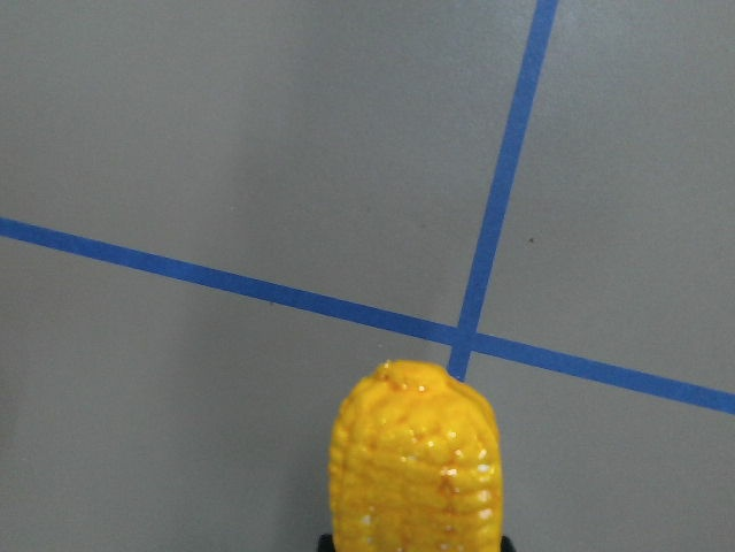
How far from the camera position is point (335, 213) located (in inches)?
10.92

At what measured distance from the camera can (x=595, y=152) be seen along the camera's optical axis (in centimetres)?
26.5

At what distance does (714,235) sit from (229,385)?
262mm

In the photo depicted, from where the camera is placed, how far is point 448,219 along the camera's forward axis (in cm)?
27.3

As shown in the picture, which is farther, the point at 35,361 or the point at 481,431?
the point at 35,361

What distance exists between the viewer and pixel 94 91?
28.3cm

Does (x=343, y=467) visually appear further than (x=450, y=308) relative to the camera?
No

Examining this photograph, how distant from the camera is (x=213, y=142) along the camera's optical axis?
0.280 meters

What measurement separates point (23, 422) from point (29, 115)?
171 mm

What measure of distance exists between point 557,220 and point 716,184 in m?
0.078

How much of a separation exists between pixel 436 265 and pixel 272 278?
87 millimetres

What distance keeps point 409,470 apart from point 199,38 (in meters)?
0.243

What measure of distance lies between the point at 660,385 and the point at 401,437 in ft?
0.617

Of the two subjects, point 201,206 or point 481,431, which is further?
point 201,206

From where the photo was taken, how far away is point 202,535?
0.294 meters

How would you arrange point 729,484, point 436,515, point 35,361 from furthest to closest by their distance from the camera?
1. point 35,361
2. point 729,484
3. point 436,515

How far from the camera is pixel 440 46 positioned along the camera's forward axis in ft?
0.878

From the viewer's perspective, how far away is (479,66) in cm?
26.7

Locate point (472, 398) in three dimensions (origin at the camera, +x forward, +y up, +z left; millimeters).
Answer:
(161, -38, -32)

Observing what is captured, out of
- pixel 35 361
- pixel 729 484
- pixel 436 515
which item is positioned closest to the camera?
pixel 436 515

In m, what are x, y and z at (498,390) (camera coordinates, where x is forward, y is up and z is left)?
(0.276, -0.061, -0.068)

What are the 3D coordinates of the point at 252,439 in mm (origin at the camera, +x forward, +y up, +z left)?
(289, -90, 63)

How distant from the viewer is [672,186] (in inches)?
10.36
